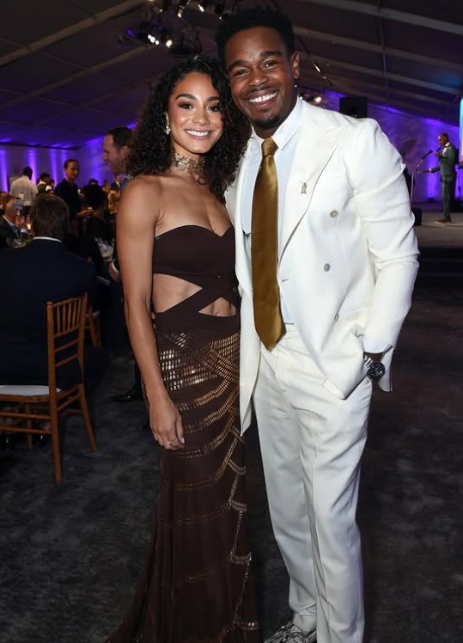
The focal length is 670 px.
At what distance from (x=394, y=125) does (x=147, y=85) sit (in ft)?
27.3

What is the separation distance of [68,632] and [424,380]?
3176 millimetres

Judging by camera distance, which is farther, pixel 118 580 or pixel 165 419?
pixel 118 580

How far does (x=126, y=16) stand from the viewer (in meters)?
12.4

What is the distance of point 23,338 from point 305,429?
1933mm

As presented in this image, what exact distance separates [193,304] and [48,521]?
147 cm

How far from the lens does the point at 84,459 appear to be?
3.40m

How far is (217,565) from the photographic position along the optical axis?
1.85 metres

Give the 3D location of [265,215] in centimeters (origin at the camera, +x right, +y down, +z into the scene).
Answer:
(8, -27, 168)

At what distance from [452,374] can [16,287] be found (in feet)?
10.1

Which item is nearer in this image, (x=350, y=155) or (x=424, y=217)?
(x=350, y=155)

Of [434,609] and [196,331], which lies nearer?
[196,331]

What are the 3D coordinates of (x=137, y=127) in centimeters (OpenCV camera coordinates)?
(-27, -55, 189)

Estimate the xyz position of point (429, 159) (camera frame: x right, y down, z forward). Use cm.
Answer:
(626, -511, 2097)

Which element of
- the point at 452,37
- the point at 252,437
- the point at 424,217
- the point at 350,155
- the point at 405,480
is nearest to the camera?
the point at 350,155

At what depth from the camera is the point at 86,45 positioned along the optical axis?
13.4 m

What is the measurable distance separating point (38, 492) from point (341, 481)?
1813mm

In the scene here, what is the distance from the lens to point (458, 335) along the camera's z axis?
5.78 m

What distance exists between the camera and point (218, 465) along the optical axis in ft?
6.05

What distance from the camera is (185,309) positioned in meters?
1.80

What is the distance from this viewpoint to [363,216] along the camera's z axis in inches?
64.7

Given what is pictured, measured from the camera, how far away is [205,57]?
6.09ft

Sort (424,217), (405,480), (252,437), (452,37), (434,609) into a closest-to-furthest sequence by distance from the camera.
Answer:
(434,609) → (405,480) → (252,437) → (452,37) → (424,217)
